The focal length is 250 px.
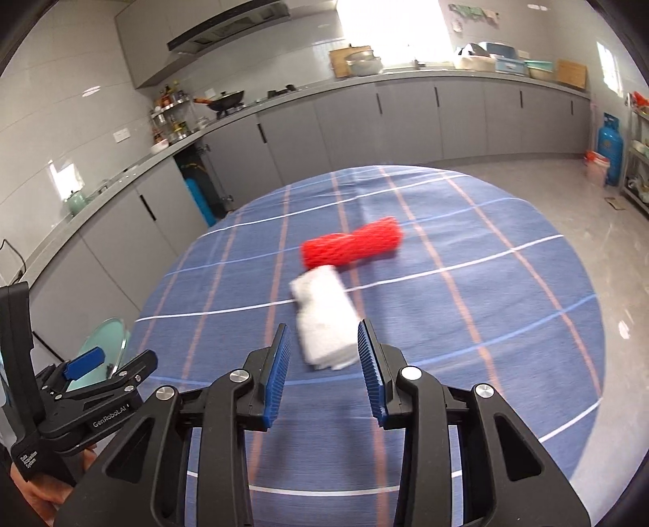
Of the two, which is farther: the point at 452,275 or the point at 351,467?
the point at 452,275

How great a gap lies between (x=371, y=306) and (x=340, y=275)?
5.5 centimetres

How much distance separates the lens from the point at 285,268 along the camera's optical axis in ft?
0.994

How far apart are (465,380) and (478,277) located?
0.351ft

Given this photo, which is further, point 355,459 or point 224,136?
point 224,136

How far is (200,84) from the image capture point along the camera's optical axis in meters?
1.609

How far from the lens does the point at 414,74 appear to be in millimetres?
1205

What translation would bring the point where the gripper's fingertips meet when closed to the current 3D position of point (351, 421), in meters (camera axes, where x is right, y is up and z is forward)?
(0.021, -0.072, 0.022)

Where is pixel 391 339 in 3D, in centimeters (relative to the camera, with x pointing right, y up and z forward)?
(5.8, -6.0, 19.3)

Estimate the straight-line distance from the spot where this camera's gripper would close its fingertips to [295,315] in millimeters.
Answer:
117

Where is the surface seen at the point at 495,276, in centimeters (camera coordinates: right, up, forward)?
(17.0, -1.0, 20.0)

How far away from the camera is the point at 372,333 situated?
0.104m

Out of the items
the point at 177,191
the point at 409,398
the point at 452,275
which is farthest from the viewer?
the point at 177,191

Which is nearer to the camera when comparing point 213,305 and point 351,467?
point 351,467

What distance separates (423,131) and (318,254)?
1708 millimetres

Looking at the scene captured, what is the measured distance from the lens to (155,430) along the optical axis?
47 mm

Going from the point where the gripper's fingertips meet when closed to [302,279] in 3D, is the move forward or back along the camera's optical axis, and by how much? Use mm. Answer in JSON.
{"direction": "forward", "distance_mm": 124}

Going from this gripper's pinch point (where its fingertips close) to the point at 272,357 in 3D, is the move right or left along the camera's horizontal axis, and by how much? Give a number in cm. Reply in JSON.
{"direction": "left", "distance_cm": 2.0}

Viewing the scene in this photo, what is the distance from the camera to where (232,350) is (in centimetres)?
22.7

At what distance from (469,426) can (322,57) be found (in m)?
2.331

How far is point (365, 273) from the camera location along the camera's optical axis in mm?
259

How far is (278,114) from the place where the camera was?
142.4 cm

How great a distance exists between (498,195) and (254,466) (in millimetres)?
421

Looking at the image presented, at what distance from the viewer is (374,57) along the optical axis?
123.8cm

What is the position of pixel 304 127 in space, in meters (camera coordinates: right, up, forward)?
(-0.104, 0.933, 1.494)

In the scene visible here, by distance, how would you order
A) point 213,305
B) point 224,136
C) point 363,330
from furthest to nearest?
point 224,136 > point 213,305 > point 363,330

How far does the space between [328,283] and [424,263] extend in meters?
0.102
